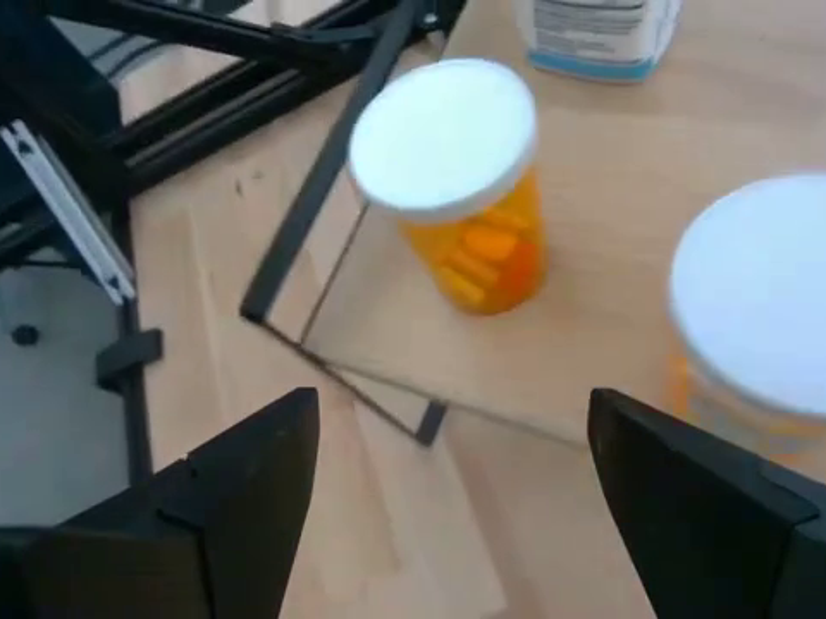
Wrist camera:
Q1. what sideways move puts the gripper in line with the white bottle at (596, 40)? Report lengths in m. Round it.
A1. Right: 0.05 m.

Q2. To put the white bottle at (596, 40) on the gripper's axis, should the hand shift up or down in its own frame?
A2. Up.

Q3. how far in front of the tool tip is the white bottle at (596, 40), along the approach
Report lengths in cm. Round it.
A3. 12 cm.

